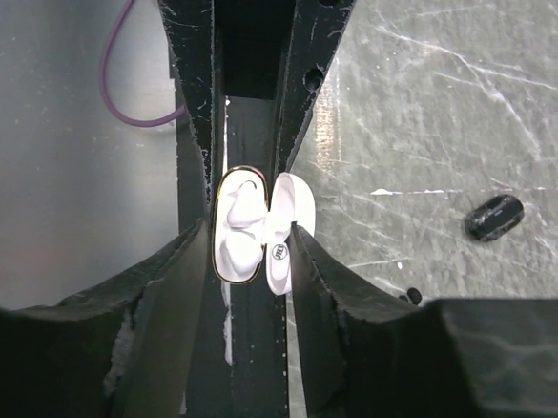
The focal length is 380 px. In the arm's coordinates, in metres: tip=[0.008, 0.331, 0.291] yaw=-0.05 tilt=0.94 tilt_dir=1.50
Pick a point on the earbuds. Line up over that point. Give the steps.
Earbuds: pixel (241, 220)
Spot straight below the gripper: (246, 231)
Offset right in the picture ≈ -0.002 m
Offset up in the picture ≈ 0.005 m
Picture right, in the arm's axes = (cos(yaw), sin(yaw)) = (cos(-0.05), sin(-0.05)) = (0.999, -0.050)
Picture up, in the arm's axes = (-sin(yaw), cos(yaw)) = (0.050, 0.999)
Move = offset right × picture right + offset up × picture up = -0.002 × (0.999, -0.050) + 0.005 × (0.050, 0.999) = (-0.002, 0.005) m
New position = tip + move = (0.008, 0.331) + (-0.002, 0.005) = (0.006, 0.336) m
Distance to move = √((-0.002)² + 0.005²) = 0.005 m
Lined up already (within 0.02 m)? 0.005 < 0.02, so yes
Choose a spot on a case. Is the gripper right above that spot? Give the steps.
Case: pixel (224, 270)
Spot straight below the gripper: (246, 231)
Offset right in the picture ≈ -0.010 m
Offset up in the picture ≈ -0.018 m
Picture right, in the arm's axes = (cos(yaw), sin(yaw)) = (cos(-0.05), sin(-0.05)) = (0.999, -0.050)
Picture up, in the arm's axes = (-sin(yaw), cos(yaw)) = (0.050, 0.999)
Move = offset right × picture right + offset up × picture up = -0.010 × (0.999, -0.050) + (-0.018) × (0.050, 0.999) = (-0.011, -0.017) m
New position = tip + move = (0.008, 0.331) + (-0.011, -0.017) = (-0.003, 0.314) m
Distance to move = √((-0.011)² + (-0.017)²) = 0.02025 m
Lined up (within 0.02 m)? 0.02025 ≥ 0.02, so no
